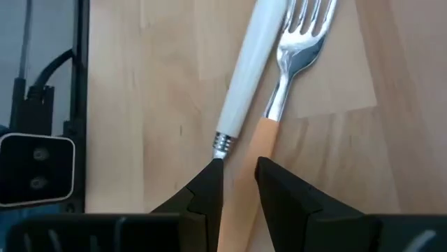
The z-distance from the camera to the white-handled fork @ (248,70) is 11.4 cm.
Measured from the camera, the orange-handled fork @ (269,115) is 11.3 cm away.
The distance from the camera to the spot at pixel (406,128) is 9.4 cm.
